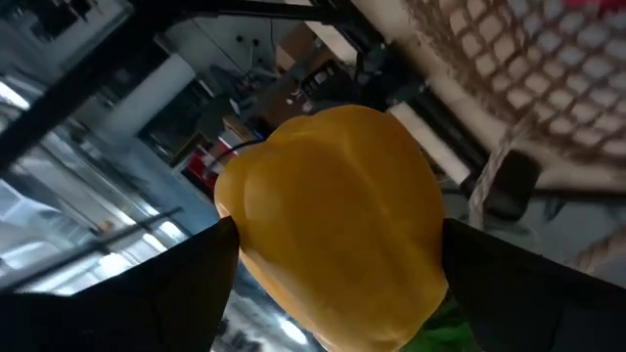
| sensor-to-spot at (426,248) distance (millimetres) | 100 |
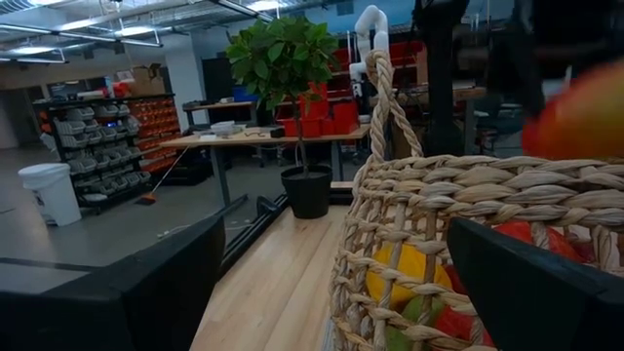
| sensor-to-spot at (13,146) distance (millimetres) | 5189 |
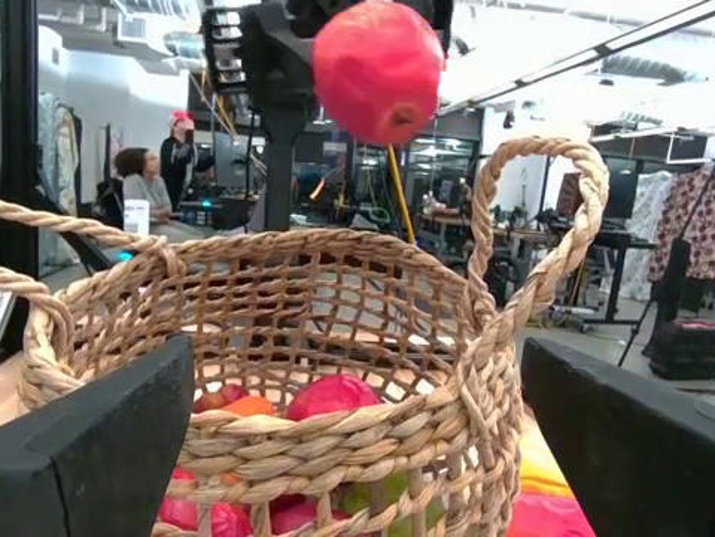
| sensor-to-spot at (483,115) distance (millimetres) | 5858 |
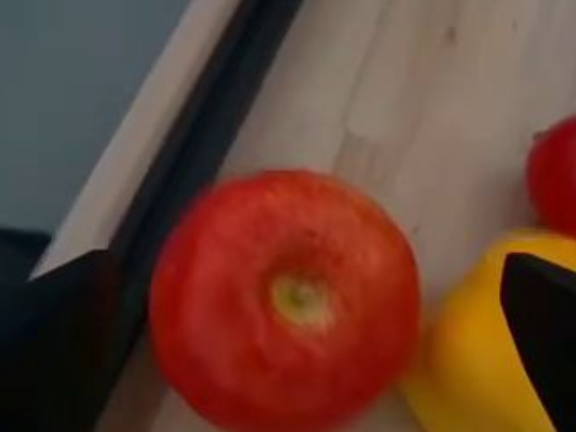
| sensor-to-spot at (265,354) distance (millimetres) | 130 |
